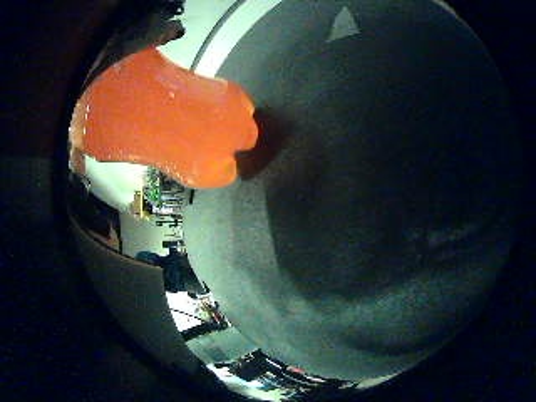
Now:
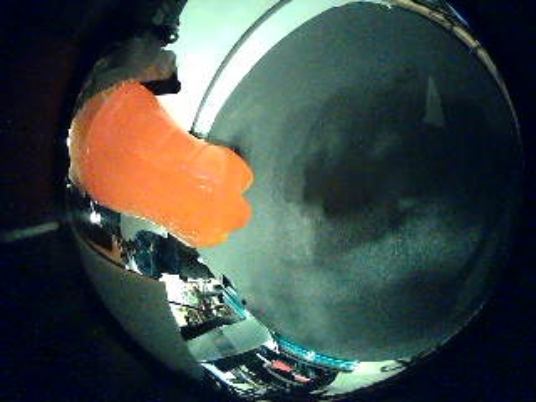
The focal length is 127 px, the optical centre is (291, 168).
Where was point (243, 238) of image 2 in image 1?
[201, 234]
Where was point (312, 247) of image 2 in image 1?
[234, 230]
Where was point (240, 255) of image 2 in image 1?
[202, 253]
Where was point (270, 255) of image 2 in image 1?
[214, 246]
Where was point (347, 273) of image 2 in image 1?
[265, 265]
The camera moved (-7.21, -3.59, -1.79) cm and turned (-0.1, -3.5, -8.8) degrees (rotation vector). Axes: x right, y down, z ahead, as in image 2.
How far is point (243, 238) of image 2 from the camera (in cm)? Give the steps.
Same point in image 1: (201, 234)
Lens distortion: too large to triangulate
Estimated depth ≈ 19.6 cm
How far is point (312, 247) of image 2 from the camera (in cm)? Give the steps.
Same point in image 1: (234, 230)
Lens distortion: too large to triangulate
Estimated depth ≈ 11.7 cm
